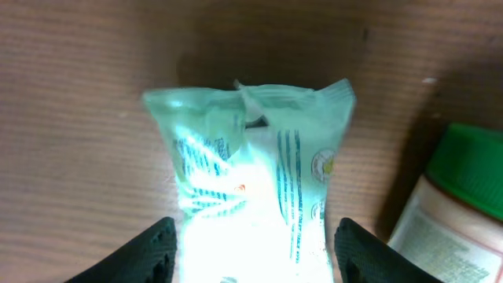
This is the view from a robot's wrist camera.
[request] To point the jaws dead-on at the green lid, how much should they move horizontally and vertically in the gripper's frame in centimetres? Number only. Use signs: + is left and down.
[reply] -7.8, -2.4
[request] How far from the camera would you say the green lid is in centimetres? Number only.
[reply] 9.1
